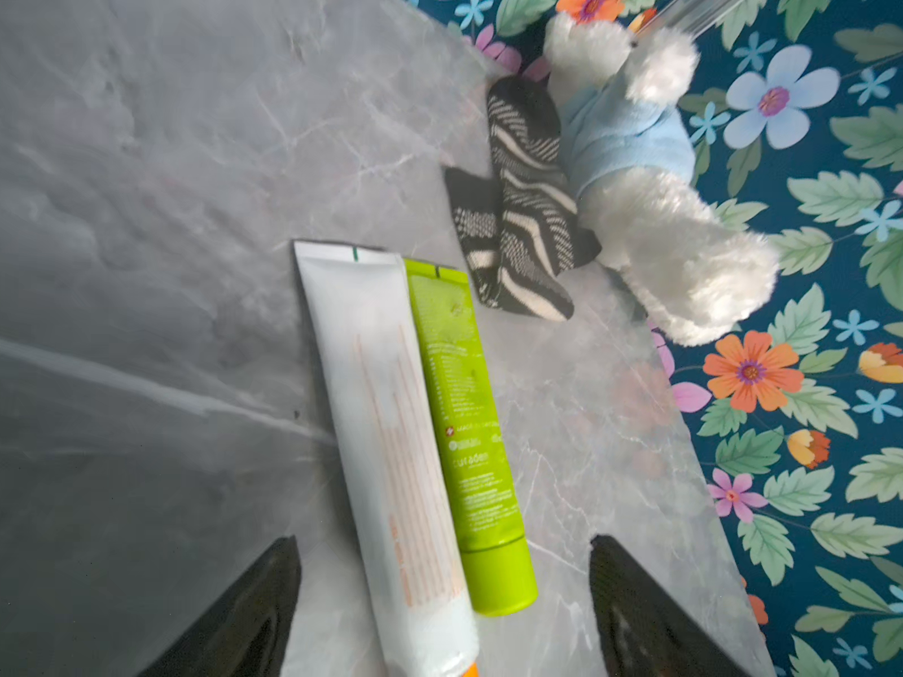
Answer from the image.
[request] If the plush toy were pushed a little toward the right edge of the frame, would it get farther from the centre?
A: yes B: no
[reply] A: yes
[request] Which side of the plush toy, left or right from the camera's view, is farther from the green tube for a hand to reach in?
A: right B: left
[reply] A: right
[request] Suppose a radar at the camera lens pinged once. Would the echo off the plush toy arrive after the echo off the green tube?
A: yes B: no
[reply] A: yes
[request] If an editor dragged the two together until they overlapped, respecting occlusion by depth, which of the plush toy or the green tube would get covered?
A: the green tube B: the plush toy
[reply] B: the plush toy
